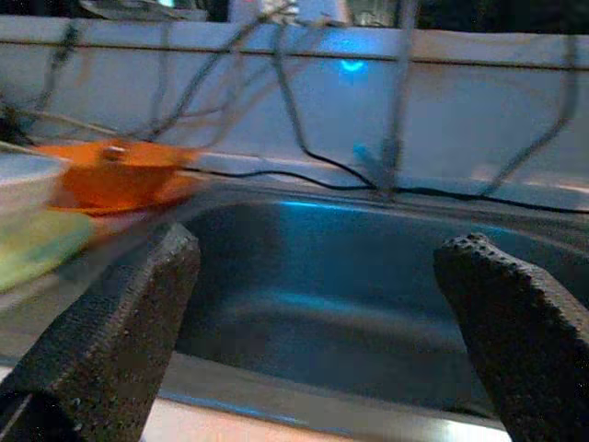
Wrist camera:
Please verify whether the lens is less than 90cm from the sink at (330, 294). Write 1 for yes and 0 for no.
1
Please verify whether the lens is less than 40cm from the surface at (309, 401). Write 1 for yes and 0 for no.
1
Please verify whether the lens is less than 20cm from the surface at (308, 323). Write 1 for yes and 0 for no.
0
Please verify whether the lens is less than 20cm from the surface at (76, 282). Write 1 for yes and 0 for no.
0
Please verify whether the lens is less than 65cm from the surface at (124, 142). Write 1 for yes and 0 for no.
1
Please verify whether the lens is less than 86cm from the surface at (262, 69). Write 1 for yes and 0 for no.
1
